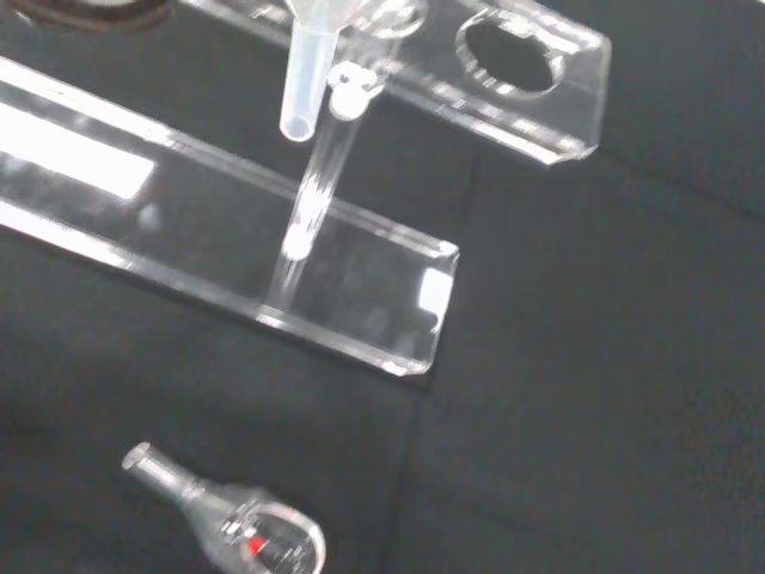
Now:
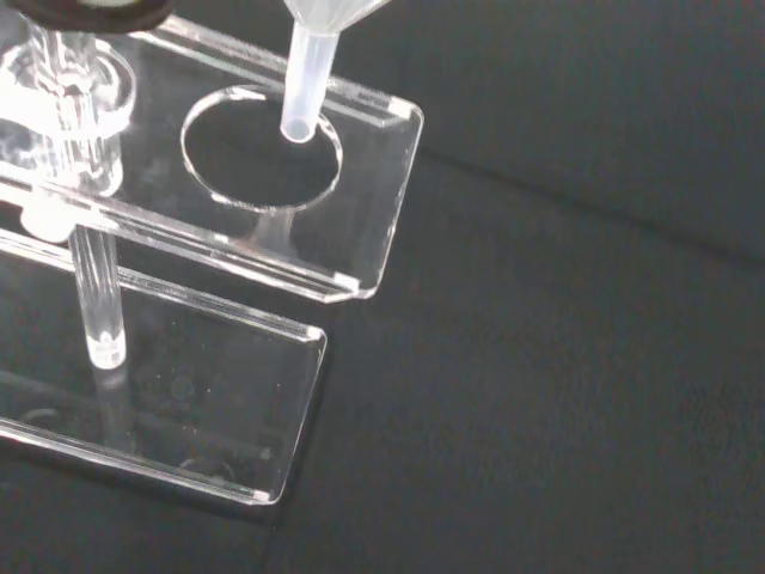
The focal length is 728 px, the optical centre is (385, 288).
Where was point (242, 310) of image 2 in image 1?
[391, 226]
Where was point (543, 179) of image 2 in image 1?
[621, 151]
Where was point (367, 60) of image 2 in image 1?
[475, 42]
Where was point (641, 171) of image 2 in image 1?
[701, 152]
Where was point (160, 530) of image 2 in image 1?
[338, 383]
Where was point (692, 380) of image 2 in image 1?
[746, 320]
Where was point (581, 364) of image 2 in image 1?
[657, 298]
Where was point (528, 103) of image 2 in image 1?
[607, 88]
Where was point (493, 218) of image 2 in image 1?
[581, 177]
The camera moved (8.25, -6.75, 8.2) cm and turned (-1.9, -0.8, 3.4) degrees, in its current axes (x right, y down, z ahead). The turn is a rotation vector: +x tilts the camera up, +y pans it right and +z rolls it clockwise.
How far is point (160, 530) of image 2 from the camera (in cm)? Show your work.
Match in image 1: (338, 383)
Lens distortion: small
Corrected for the turn = (338, 383) rotated by (1.9, 0.8, -3.4) degrees = (353, 361)
Disparity in x = 353 - 160 = 193 px
Pixels from centre = 353 - 385 = -32 px
Depth = (focal length * move right - pixels from centre * move ahead) / disparity = (728 * 8.25 - (-32) * 8.2) / 193 = (6006 - (-262.4)) / 193 = 6268.4 / 193 = 32.5 cm
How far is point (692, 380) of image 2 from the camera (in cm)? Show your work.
Match in image 1: (746, 320)
Lens distortion: small
Corrected for the turn = (746, 320) rotated by (1.9, 0.8, -3.4) degrees = (759, 274)
Disparity in y = 274 - 380 = -106 px
Pixels from centre = 274 - 288 = -14 px
Depth = (focal length * move down - pixels from centre * move ahead) / disparity = (728 * (-6.75) - (-14) * 8.2) / (-106) = (-4914 - (-114.8)) / (-106) = -4799.2 / (-106) = 45.3 cm
